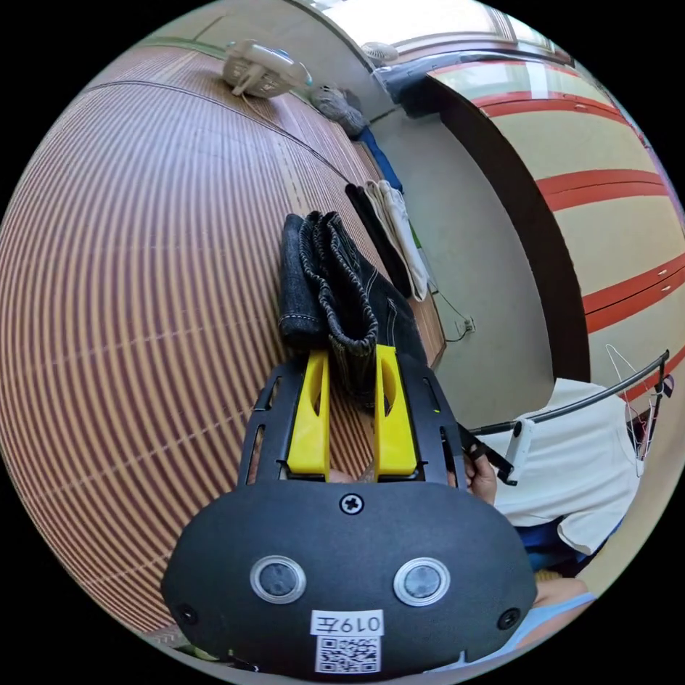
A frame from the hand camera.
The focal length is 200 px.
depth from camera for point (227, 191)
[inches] Around 6.8 in.
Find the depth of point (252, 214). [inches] Around 7.8 in.
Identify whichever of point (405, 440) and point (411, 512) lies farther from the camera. Point (405, 440).
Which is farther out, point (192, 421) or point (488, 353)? Point (488, 353).
